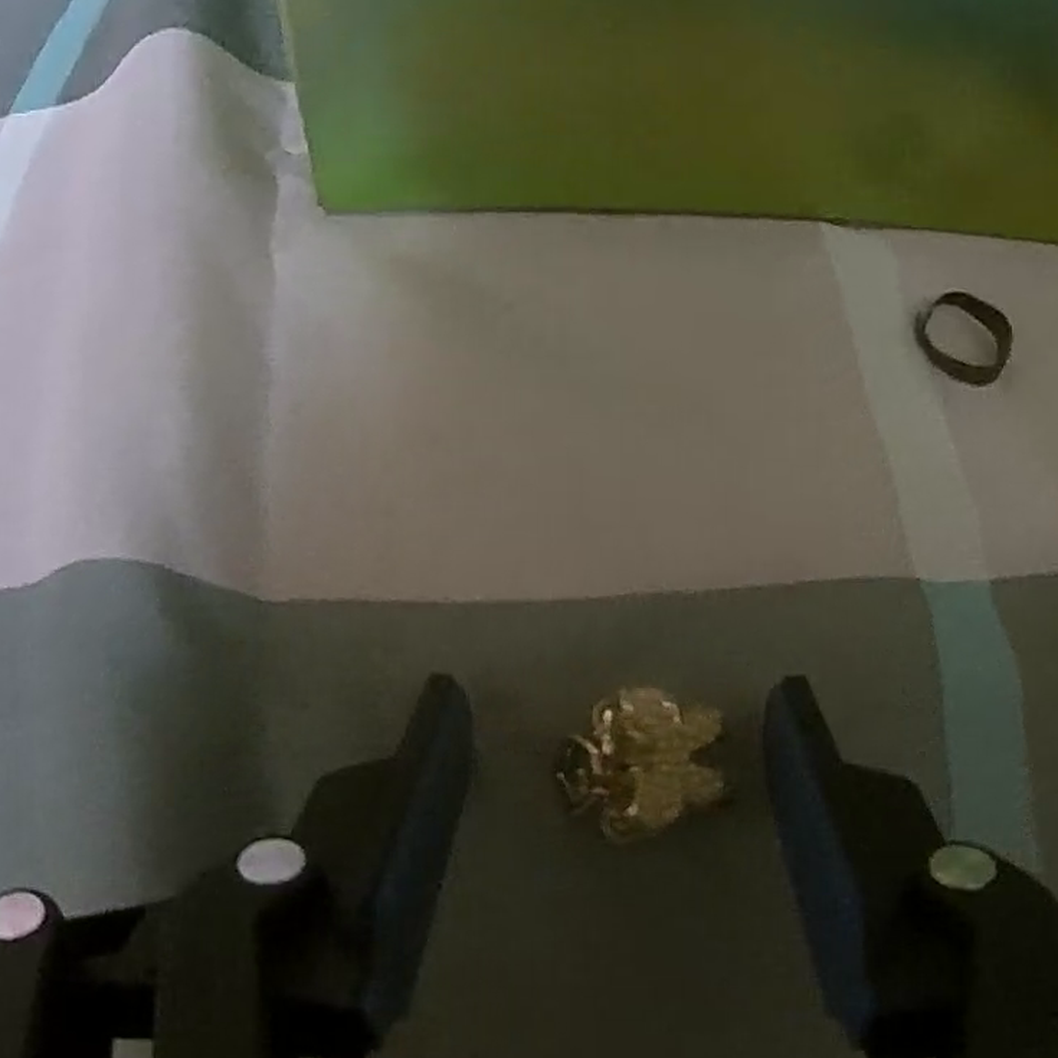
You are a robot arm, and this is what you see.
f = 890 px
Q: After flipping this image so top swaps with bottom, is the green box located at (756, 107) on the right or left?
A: Right.
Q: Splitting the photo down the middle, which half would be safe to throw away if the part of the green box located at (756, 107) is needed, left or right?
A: Left.
